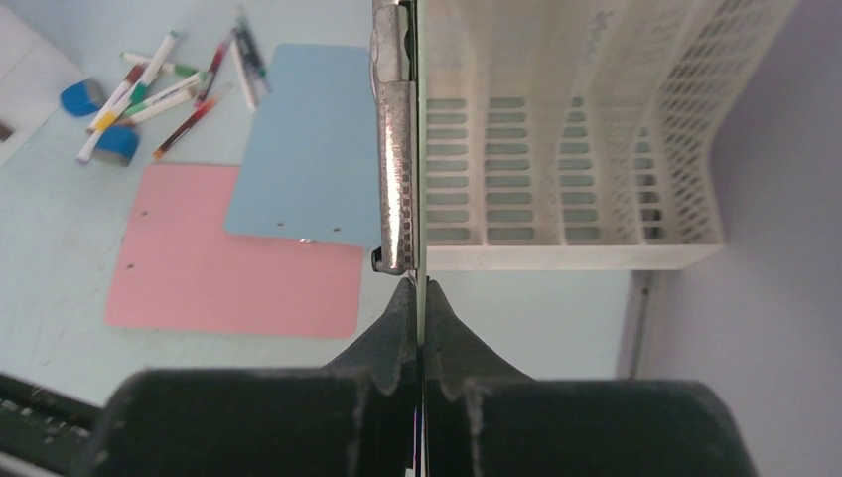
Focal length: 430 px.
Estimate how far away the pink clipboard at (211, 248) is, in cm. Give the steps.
True size: about 31.3 cm
Edges: (123, 243), (362, 257)
Size in pixels = sqrt((362 - 123)^2 + (257 - 243)^2) = 239 px
Distance from the camera = focal length * true size / size in pixels = 430 * 31.3 / 239 = 56.3 cm
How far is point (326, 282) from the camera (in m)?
0.526
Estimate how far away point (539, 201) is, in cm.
54.4
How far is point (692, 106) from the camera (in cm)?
48.4
